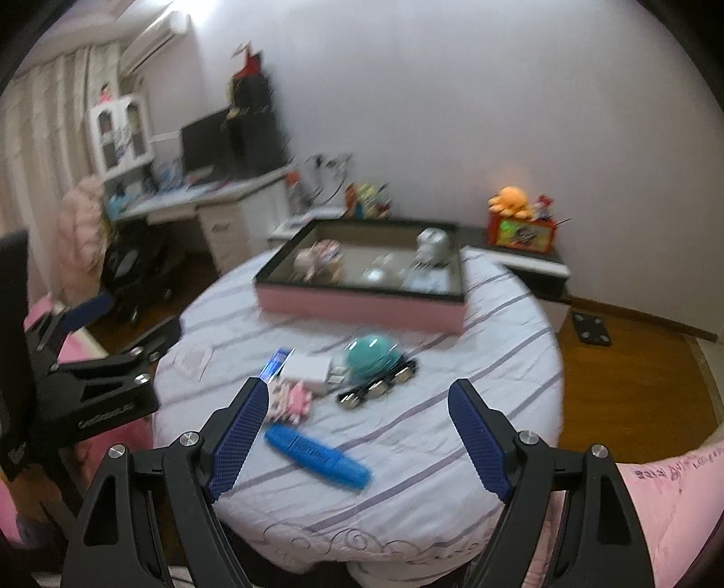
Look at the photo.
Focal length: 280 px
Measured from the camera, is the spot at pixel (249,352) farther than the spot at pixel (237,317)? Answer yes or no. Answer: No
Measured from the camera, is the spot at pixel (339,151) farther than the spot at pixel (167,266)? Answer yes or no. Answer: No
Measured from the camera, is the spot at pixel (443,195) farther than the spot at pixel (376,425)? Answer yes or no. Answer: Yes
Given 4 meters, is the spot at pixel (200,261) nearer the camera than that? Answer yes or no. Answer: Yes
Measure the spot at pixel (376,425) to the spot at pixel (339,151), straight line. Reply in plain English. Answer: Around 1.48 meters.
